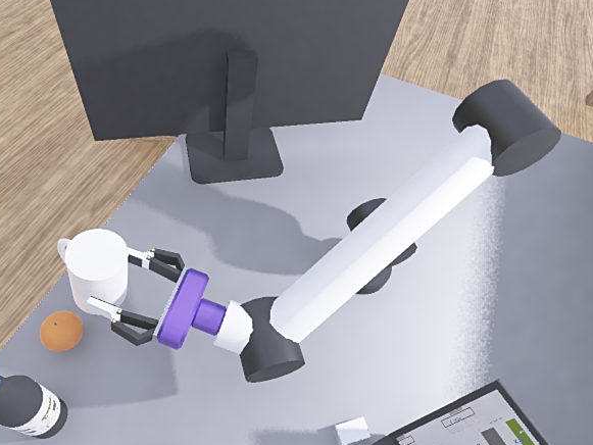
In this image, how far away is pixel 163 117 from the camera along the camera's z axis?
817 millimetres

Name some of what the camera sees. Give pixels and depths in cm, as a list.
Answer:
- mug [96,266]: 50.6 cm
- bottle [17,402]: 45.8 cm
- monitor [226,56]: 74.4 cm
- block [351,432]: 65.3 cm

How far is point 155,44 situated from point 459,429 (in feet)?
2.51

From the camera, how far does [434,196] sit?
55.5 centimetres

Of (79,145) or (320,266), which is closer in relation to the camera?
(320,266)

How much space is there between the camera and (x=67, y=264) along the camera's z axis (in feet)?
1.62

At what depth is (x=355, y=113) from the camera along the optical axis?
96.7cm

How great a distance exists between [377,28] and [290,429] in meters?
0.73

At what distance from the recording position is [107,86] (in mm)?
719

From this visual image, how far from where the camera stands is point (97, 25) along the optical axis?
2.051ft

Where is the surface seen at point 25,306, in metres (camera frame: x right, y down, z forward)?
(-0.929, 0.289, 1.284)

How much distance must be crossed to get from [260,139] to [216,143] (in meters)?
0.11

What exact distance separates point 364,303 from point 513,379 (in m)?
0.28

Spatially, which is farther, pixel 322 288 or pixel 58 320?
pixel 58 320

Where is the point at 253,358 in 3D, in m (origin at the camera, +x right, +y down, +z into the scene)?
(-0.059, 0.184, 0.546)

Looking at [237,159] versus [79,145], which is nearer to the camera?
[237,159]

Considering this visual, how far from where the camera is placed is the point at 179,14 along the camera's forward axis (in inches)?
25.73

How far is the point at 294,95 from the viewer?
869mm
